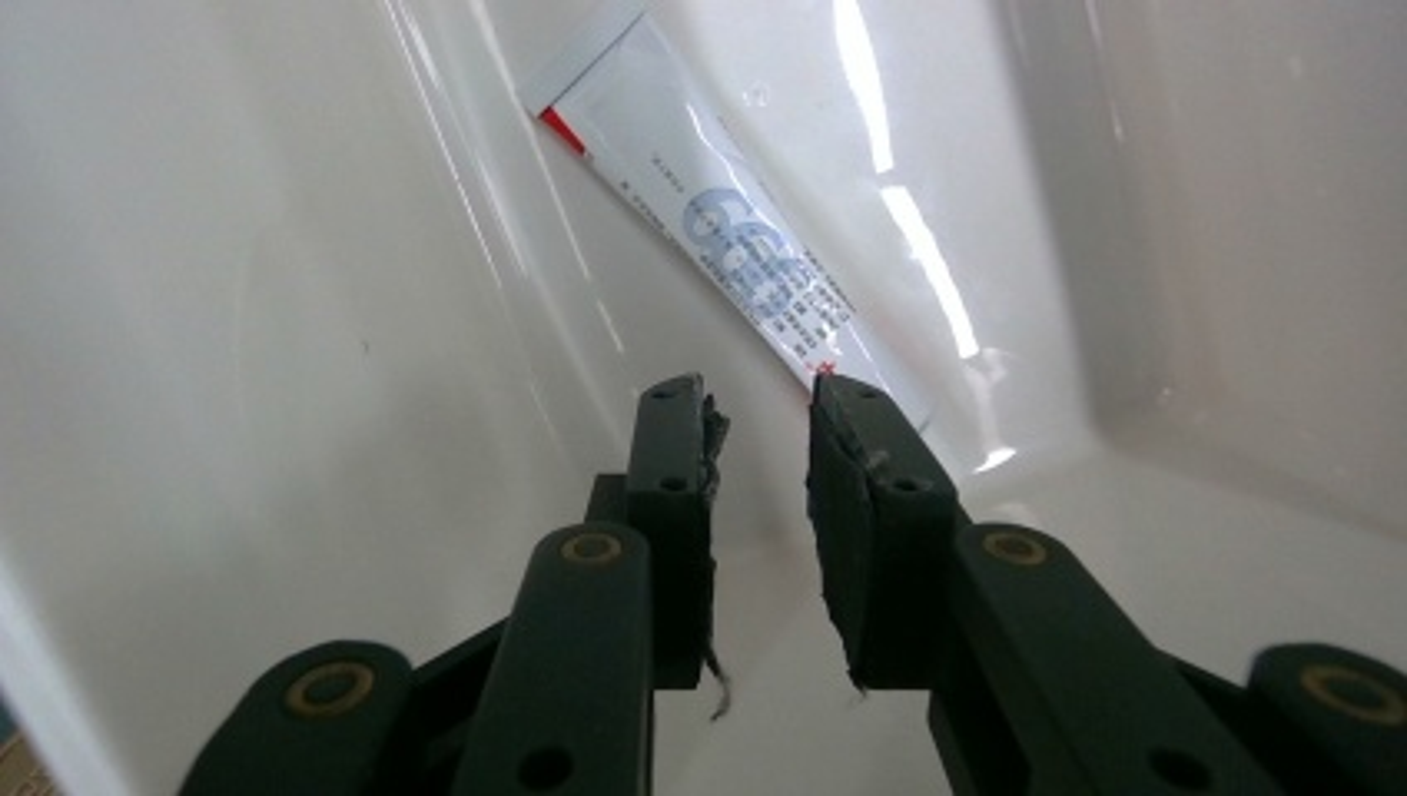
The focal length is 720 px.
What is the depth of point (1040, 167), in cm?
16.5
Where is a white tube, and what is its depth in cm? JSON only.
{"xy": [612, 91], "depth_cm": 16.5}
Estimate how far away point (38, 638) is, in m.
0.07
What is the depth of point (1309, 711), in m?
0.06
